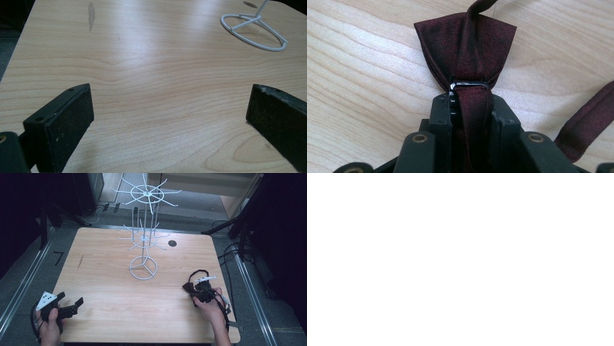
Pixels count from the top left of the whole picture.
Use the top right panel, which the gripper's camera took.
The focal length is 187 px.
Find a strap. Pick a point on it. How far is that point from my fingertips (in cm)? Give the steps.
Where the fingertips would meet: pixel (466, 110), depth: about 11.2 cm
Strap: pixel (595, 113), depth: about 9.5 cm
Forward = object depth - fingertip depth = 9.5 - 11.2 = -1.7 cm
Right of the fingertips: about 6.5 cm
Down from the fingertips: about 0.0 cm
Distance = sqrt(forward^2 + right^2 + down^2) = sqrt((-1.7)^2 + 6.5^2 + 0.0^2) = 6.7 cm
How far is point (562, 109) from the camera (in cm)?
11.3
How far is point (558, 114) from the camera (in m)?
0.113
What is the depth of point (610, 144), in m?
0.110
